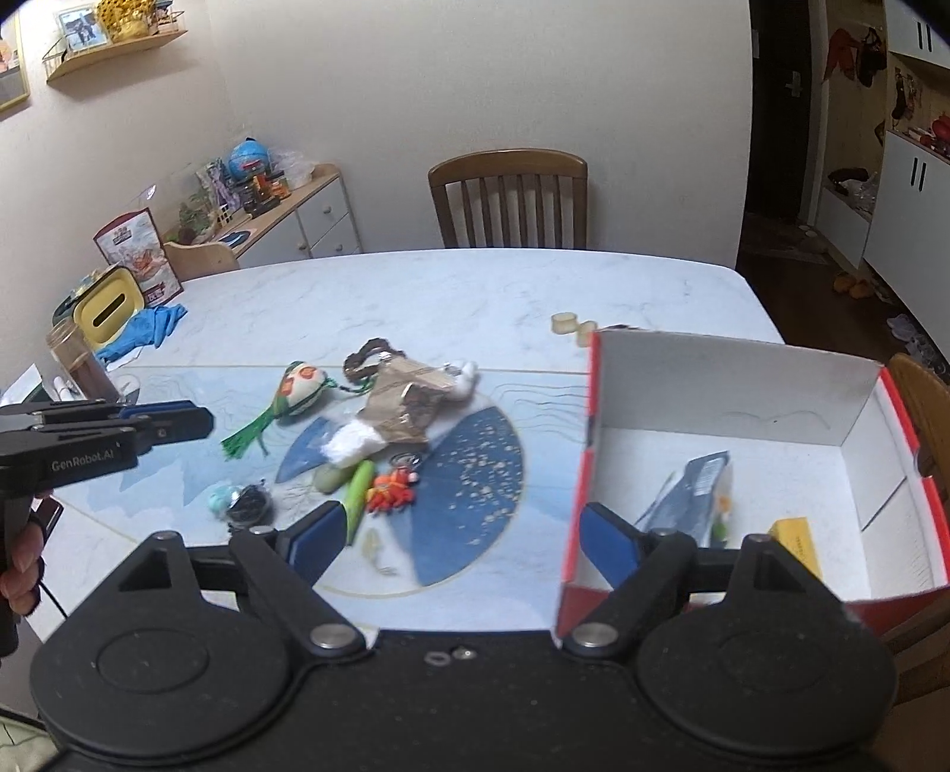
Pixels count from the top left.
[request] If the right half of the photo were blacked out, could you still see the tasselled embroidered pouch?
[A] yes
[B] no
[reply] A
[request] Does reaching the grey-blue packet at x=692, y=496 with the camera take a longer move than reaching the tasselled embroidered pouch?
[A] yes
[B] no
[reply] B
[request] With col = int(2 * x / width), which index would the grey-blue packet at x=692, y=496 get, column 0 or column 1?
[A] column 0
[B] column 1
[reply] B
